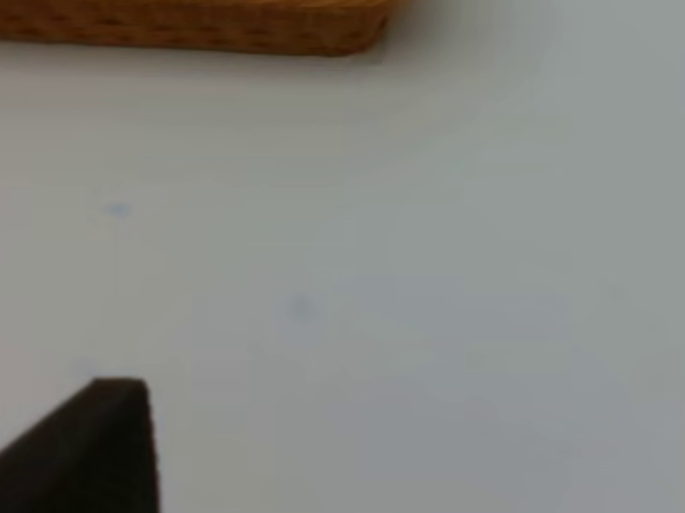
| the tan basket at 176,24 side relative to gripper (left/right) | Left. |
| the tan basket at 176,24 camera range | 0.51 m. |
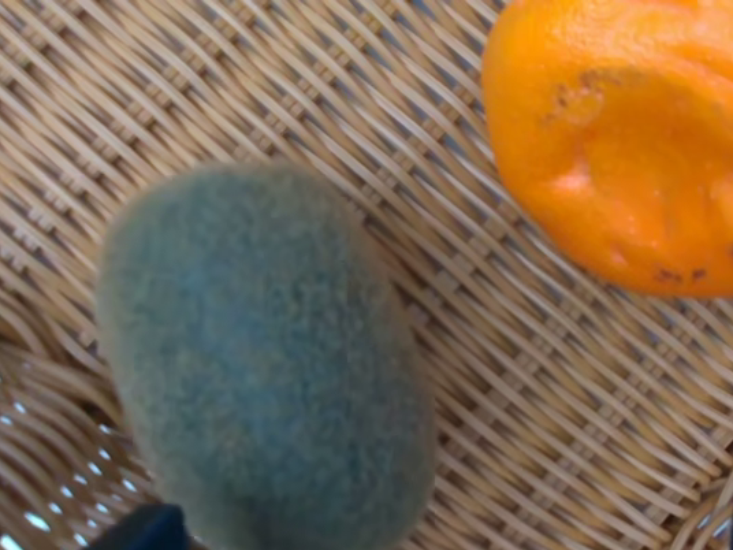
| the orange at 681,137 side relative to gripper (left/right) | Right. |
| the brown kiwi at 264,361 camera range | 0.12 m. |
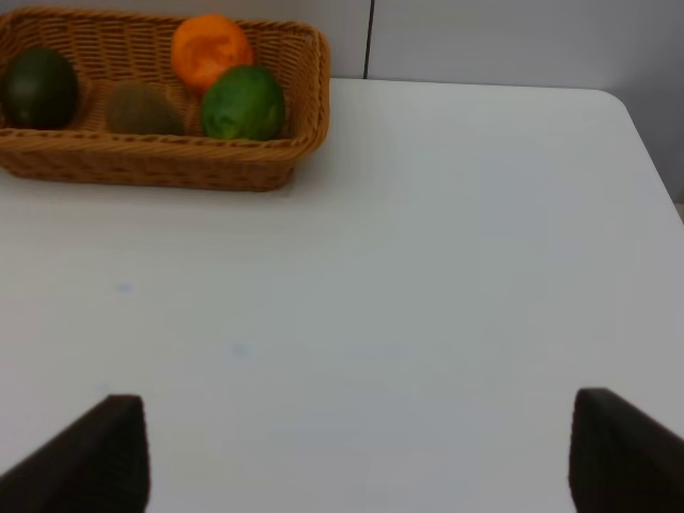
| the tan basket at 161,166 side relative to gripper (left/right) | Left. |
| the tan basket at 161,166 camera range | 0.51 m. |
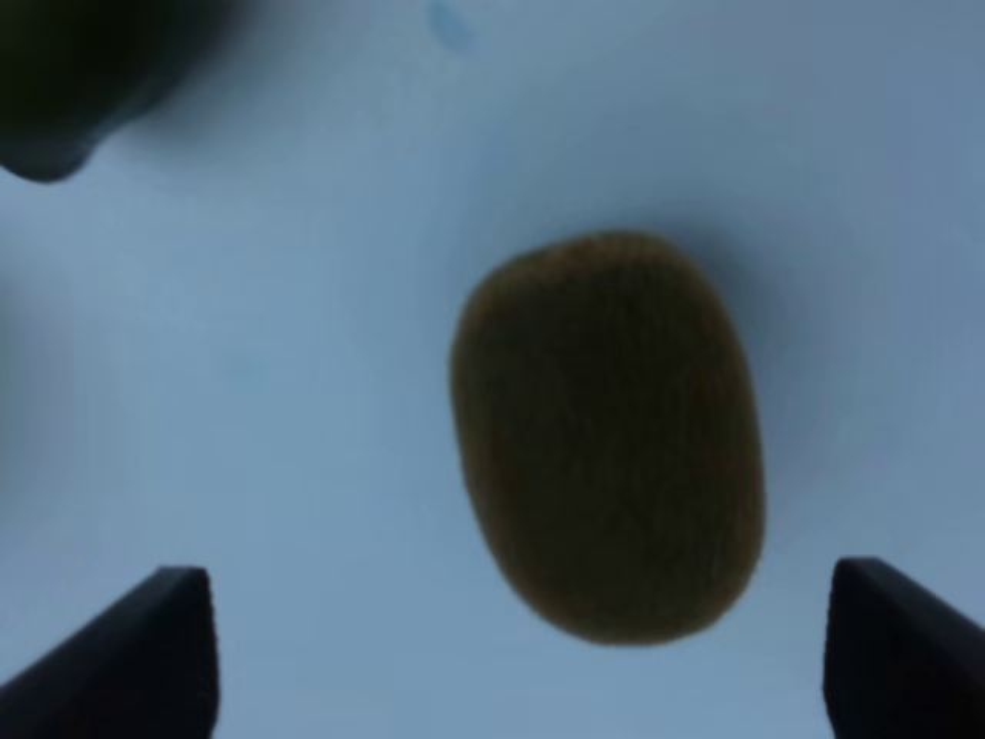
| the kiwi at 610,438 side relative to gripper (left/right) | Right. |
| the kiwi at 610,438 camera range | 0.17 m. |
